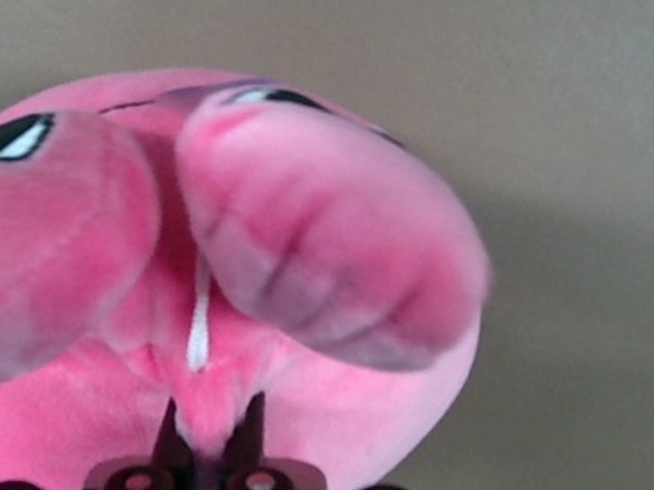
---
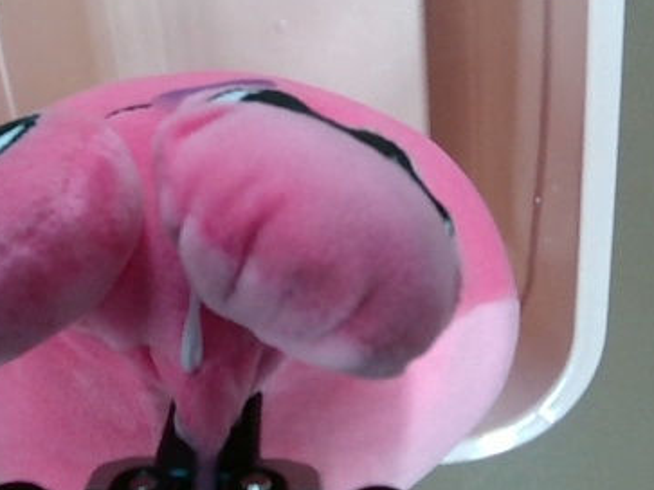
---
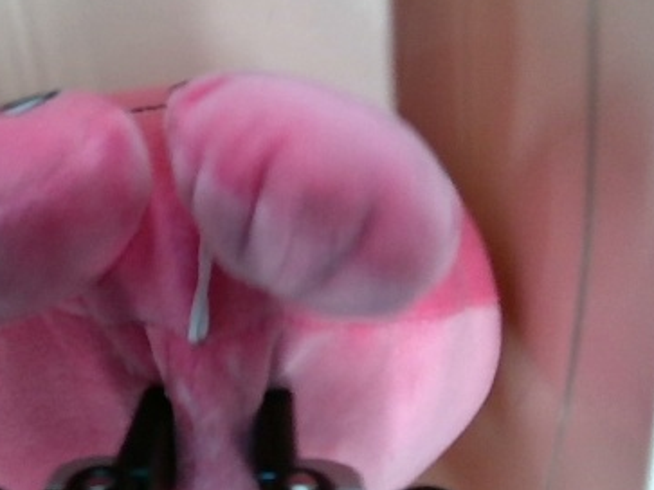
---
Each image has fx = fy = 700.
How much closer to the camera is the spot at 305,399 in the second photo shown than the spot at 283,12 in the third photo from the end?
0.105 meters
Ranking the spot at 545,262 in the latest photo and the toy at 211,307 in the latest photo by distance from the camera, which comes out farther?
the spot at 545,262 in the latest photo
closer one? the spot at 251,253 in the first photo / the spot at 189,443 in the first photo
the spot at 251,253 in the first photo
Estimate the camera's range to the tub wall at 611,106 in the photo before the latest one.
roughly 0.246 meters
